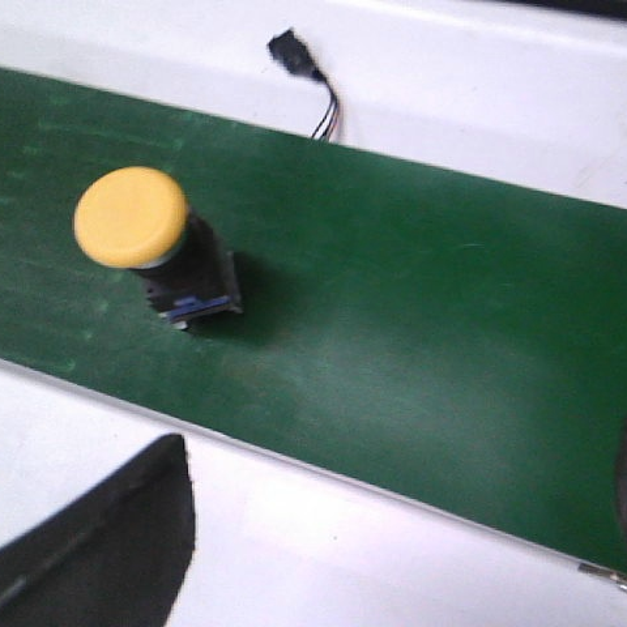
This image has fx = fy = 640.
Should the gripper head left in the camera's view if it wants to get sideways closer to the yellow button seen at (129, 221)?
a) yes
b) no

a

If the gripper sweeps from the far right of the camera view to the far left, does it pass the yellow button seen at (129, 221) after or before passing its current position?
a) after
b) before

a

